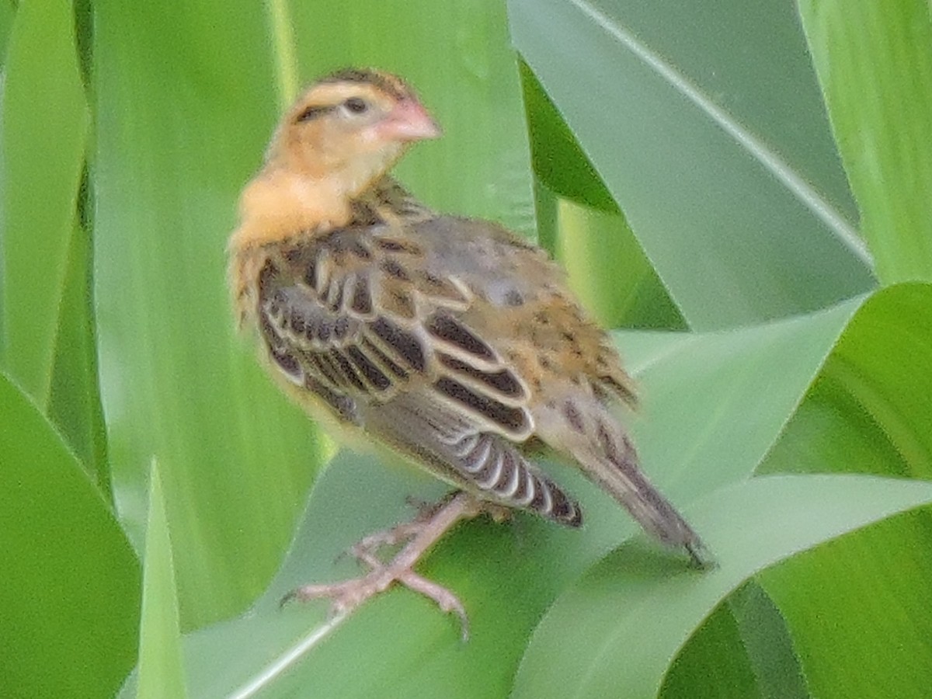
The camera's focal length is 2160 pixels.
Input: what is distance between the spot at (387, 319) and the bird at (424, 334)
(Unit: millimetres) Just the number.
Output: 10
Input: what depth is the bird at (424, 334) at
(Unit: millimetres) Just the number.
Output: 383
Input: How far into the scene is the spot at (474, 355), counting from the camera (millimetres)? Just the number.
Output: 377
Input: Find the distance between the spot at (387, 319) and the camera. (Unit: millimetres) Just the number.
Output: 390
